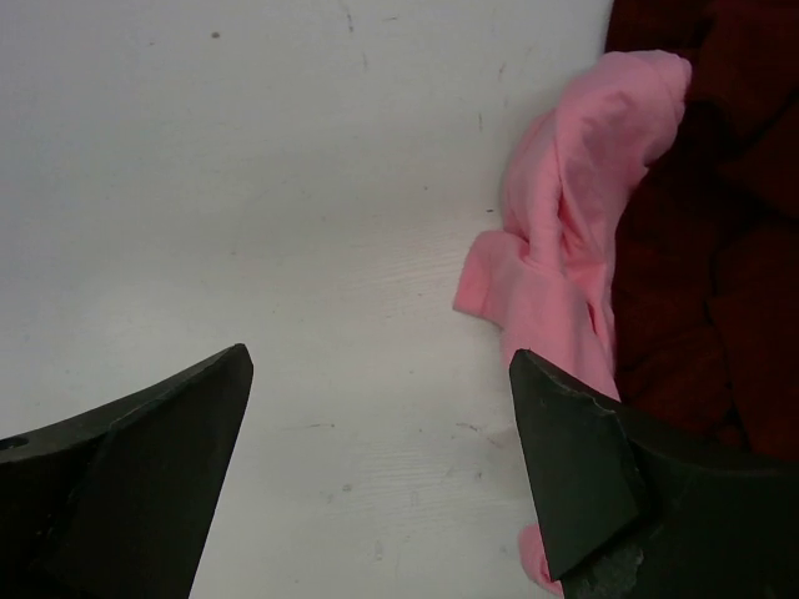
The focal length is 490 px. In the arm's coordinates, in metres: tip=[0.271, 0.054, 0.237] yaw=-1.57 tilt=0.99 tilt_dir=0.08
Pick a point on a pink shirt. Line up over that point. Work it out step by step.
Pink shirt: at (561, 237)
Spot straight below the gripper: (429, 356)
Gap right in the image ≈ 0.081 m
Gap up in the image ≈ 0.069 m
Image right, in the arm's axes = (cos(yaw), sin(yaw)) = (cos(-1.57), sin(-1.57)) = (0.001, -1.000)
Image up, in the arm's axes = (-sin(yaw), cos(yaw)) = (1.000, 0.001)
Move = gap right × image right + gap up × image up = 0.081 × (0.001, -1.000) + 0.069 × (1.000, 0.001) = (0.069, -0.081) m
New position = tip + move = (0.271, 0.054) + (0.069, -0.081) = (0.340, -0.027) m
Distance to move = √(0.069² + (-0.081)²) = 0.106 m
Lined up to begin with (within 0.02 m)? 0.106 ≥ 0.02, so no
